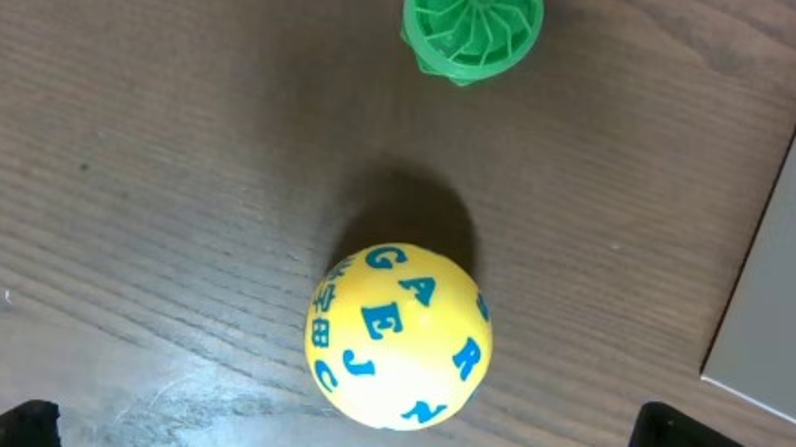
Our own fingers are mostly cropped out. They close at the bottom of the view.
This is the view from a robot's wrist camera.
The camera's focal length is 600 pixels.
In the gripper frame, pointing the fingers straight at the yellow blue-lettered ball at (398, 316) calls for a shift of 20 millimetres right and 35 millimetres down.
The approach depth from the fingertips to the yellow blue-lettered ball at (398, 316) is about 83 millimetres.
